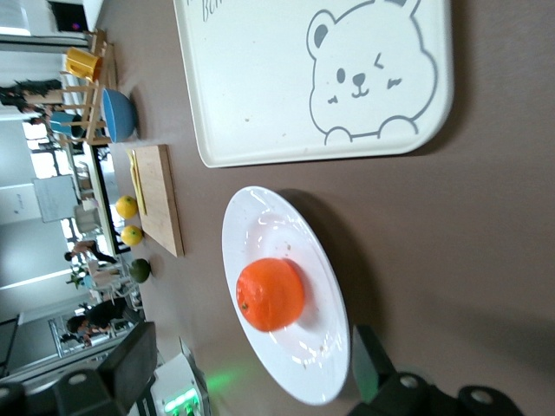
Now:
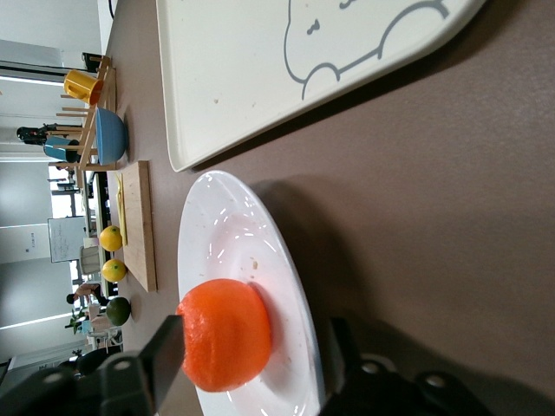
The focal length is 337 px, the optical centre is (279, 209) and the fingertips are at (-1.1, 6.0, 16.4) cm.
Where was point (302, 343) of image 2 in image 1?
[327, 299]
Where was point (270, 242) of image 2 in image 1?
[302, 234]
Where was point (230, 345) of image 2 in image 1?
[280, 303]
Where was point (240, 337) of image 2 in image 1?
[285, 297]
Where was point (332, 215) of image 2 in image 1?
[347, 222]
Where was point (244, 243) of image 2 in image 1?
[278, 231]
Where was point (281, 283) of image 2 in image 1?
[311, 261]
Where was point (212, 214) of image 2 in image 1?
[253, 211]
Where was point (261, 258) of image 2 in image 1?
[293, 243]
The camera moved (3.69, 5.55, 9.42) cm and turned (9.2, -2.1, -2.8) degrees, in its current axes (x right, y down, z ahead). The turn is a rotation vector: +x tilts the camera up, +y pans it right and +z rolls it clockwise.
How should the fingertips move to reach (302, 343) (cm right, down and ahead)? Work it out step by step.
In image 1: (327, 299)
Lens distortion: small
With the camera's turn undone = (327, 299) rotated by (-9.2, 2.1, 2.8) degrees = (337, 364)
Disparity in x = 337 - 302 = 35 px
Pixels from centre = 337 - 279 = 58 px
Depth = (focal length × move right - pixels from centre × move ahead) / disparity = (337 × 3.69 - 58 × 9.42) / 35 = (1243.53 - 546.36) / 35 = 697.17 / 35 = 19.9 cm
Right of the camera = (x - centre x) × depth / focal length = (302 - 279) × 19.9 / 337 = 1.4 cm
Down from the camera = (y - centre y) × depth / focal length = (343 - 209) × 19.9 / 337 = 7.9 cm
Offset = (right, down, depth) - fingertips = (1.4, 7.9, 19.9) - (-1.1, 6.0, 16.4) = (2.5, 1.9, 3.5) cm
Between the fingers? no
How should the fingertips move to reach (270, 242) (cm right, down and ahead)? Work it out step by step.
In image 1: (302, 234)
Lens distortion: small
With the camera's turn undone = (302, 234) rotated by (-9.2, 2.1, 2.8) degrees = (313, 291)
Disparity in y = 291 - 242 = 49 px
Pixels from centre = 291 - 209 = 82 px
Depth = (focal length × move down - pixels from centre × move ahead) / disparity = (337 × 5.55 - 82 × 9.42) / 49 = (1870.35 - 772.44) / 49 = 1097.91 / 49 = 22.4 cm
Right of the camera = (x - centre x) × depth / focal length = (270 - 279) × 22.4 / 337 = -0.6 cm
Down from the camera = (y - centre y) × depth / focal length = (242 - 209) × 22.4 / 337 = 2.2 cm
Offset = (right, down, depth) - fingertips = (-0.6, 2.2, 22.4) - (-1.1, 6.0, 16.4) = (0.5, -3.8, 6.0) cm
Between the fingers? no
